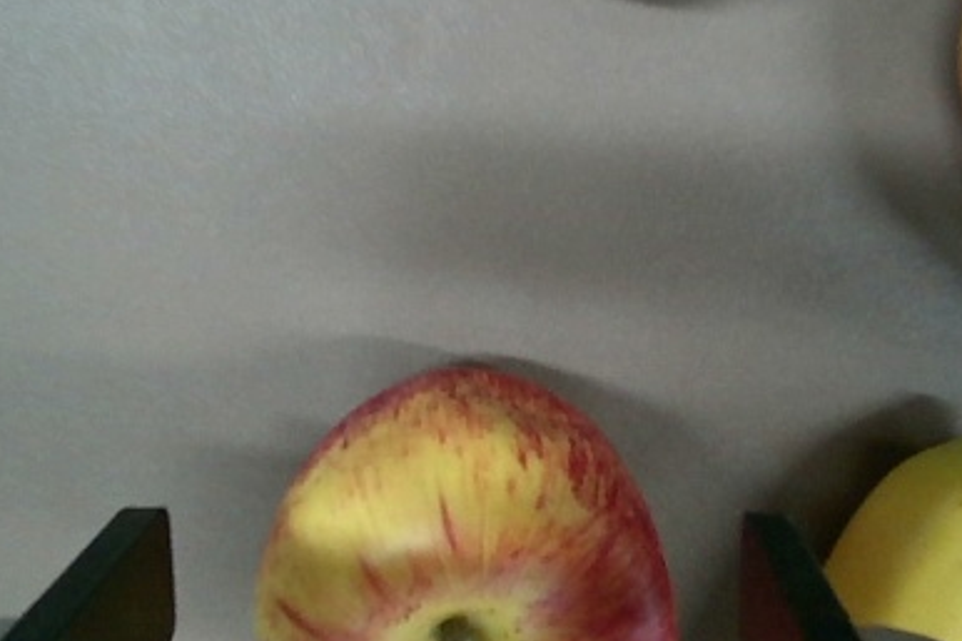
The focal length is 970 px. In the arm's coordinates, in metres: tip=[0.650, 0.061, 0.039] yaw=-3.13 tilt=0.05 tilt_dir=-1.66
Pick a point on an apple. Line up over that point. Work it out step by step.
Apple: at (467, 577)
Spot straight below the gripper: (455, 565)
Error right in the picture ≈ 0.003 m
Error up in the picture ≈ 0.005 m
Picture right, in the arm's axes = (cos(yaw), sin(yaw)) = (cos(-3.13), sin(-3.13)) = (-1.000, -0.012)
Picture up, in the arm's axes = (-sin(yaw), cos(yaw)) = (0.012, -1.000)
Move = error right × picture right + error up × picture up = 0.003 × (-1.000, -0.012) + 0.005 × (0.012, -1.000) = (-0.003, -0.005) m
Target = tip + move = (0.650, 0.061) + (-0.003, -0.005) = (0.647, 0.056) m
Distance to move = √((-0.003)² + (-0.005)²) = 0.006 m
Lined up before moving (within 0.02 m)? 0.006 < 0.02, so yes
